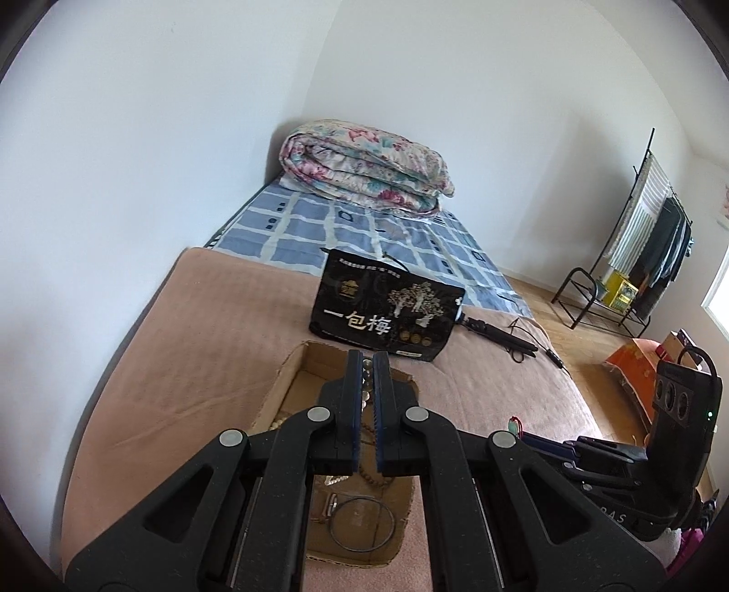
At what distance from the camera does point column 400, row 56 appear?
Around 44.5 inches.
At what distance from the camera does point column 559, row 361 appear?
Around 24.2 inches.
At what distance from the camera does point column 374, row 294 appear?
Around 17.4 inches.
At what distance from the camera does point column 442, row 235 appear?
Around 47.3 inches.
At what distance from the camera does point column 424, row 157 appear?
Around 41.0 inches.
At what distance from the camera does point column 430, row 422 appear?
Around 2.9 inches.
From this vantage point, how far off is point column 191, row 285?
The depth is 17.5 inches.
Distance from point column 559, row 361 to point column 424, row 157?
Somewhere around 35.1 inches.
